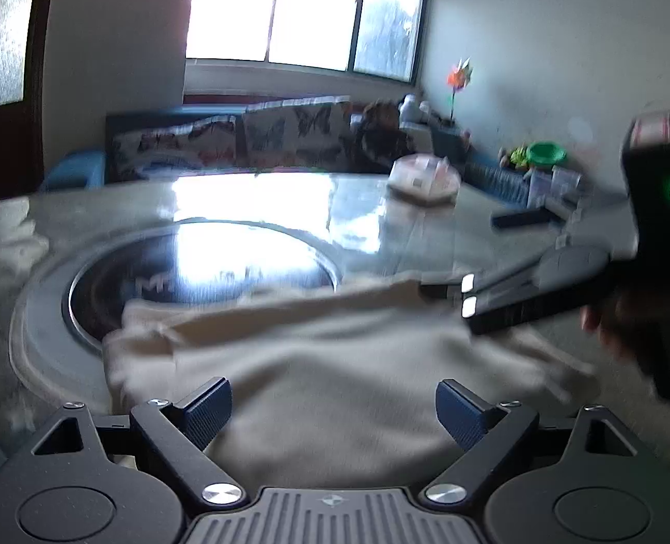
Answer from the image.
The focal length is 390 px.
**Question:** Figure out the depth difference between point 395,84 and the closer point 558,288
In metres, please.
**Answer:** 2.82 metres

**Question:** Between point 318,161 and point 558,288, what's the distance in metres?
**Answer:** 1.89 metres

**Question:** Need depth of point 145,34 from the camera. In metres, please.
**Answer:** 1.50 metres

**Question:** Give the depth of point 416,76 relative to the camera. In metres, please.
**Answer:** 3.08 metres

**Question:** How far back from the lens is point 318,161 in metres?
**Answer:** 1.95 metres

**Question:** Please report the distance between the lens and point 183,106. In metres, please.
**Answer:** 1.79 metres

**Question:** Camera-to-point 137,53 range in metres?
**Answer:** 1.52 metres

